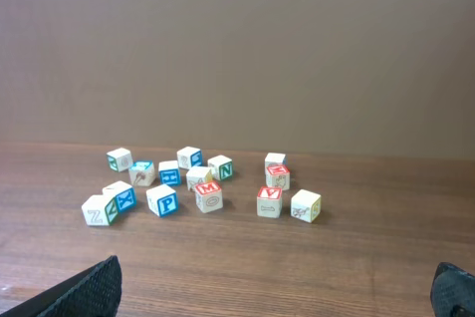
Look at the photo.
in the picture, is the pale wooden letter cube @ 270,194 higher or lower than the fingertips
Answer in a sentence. In the picture, the pale wooden letter cube @ 270,194 appears higher than the fingertips.
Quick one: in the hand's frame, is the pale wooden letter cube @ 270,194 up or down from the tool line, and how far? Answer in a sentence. The TCP, moving up or down in gripper coordinates to center on the pale wooden letter cube @ 270,194, needs to go 15.4 cm down.
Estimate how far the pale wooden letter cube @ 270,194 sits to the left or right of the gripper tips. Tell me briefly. 1.1 cm to the left, roughly.
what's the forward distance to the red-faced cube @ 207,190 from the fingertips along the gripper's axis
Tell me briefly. Estimated 31.5 cm.
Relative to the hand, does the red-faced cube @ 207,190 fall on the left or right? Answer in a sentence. That's left.
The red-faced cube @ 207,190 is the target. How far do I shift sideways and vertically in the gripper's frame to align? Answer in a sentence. In the end effector's frame, pointing the fingers straight at the red-faced cube @ 207,190 calls for a shift of 9.8 cm to the left and 15.3 cm down.
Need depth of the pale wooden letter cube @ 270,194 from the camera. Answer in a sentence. The camera is 43.7 cm from the pale wooden letter cube @ 270,194.
